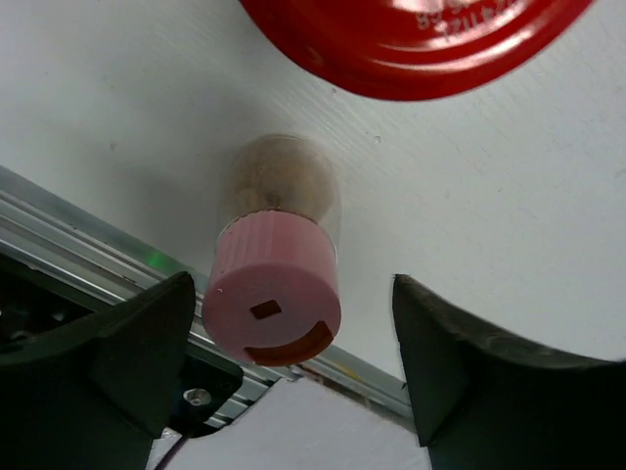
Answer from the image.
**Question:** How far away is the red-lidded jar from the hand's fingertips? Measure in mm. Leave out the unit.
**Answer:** 104

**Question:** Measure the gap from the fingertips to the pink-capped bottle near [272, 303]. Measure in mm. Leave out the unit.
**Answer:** 25

